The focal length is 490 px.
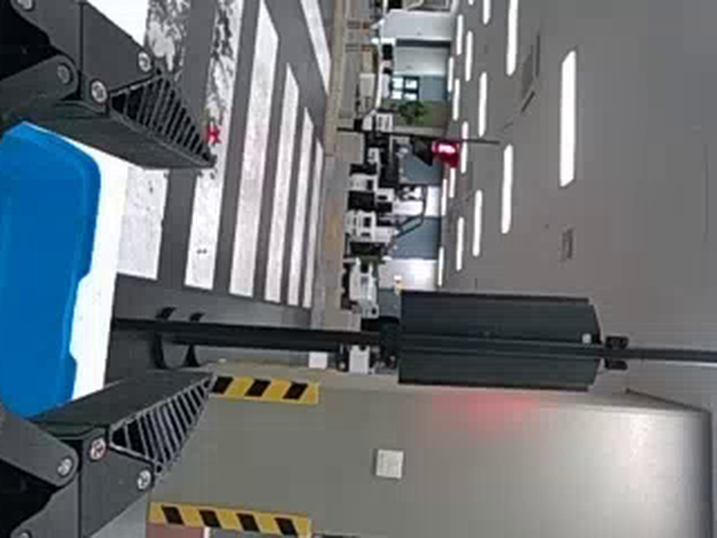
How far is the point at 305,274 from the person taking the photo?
6.228 m

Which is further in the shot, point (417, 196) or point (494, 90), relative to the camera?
point (417, 196)

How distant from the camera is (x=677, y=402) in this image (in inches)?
99.17

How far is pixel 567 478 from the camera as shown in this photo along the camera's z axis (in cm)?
228.4

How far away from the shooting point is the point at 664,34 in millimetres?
2948

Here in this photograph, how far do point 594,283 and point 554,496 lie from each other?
198.0cm

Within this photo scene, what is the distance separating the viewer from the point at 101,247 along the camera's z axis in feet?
2.118

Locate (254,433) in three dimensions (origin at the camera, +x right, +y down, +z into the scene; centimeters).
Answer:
(-50.9, 81.0, 241.3)

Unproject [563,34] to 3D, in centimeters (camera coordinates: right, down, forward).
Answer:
(207.3, -236.9, 479.3)

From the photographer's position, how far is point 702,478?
88.23 inches

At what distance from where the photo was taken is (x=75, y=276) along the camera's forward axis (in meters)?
0.495

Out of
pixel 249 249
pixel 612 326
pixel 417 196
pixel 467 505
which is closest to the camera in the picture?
pixel 467 505

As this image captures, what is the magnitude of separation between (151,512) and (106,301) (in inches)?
85.62

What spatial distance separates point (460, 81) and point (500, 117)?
1.078m

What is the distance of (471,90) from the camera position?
7.630m

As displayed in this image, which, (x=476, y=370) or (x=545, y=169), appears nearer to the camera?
(x=476, y=370)

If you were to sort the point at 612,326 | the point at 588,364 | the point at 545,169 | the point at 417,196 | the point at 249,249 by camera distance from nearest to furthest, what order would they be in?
the point at 588,364 < the point at 612,326 < the point at 249,249 < the point at 545,169 < the point at 417,196

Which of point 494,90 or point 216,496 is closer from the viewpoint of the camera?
point 216,496

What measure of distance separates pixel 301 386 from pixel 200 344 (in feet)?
1.867

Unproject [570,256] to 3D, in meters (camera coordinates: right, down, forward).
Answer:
(1.912, -0.112, 4.306)

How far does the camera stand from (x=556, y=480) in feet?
7.503

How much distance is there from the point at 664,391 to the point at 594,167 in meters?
1.965

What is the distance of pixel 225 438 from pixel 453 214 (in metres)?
6.250
